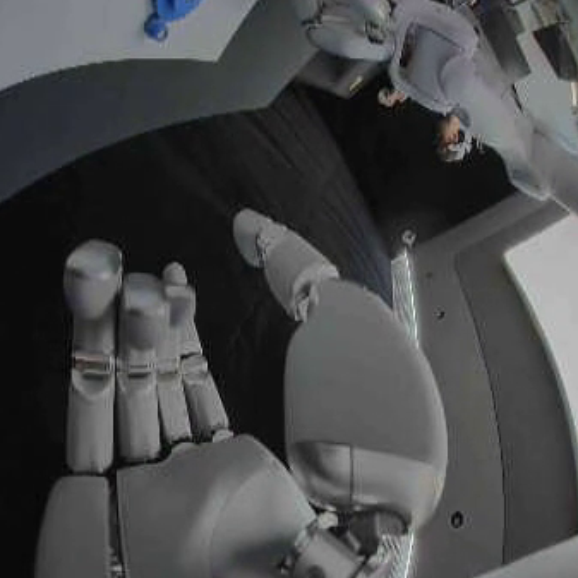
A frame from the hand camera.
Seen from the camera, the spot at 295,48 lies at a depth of 487 millimetres.
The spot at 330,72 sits 1208 millimetres from the camera.
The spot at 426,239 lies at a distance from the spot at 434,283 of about 677 millimetres.
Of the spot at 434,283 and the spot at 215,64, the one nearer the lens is the spot at 215,64.
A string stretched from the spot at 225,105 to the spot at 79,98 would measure 406 millimetres.
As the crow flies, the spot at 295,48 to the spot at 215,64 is 297 millimetres.
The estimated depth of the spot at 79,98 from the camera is 142 millimetres.
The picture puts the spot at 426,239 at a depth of 3258 millimetres.
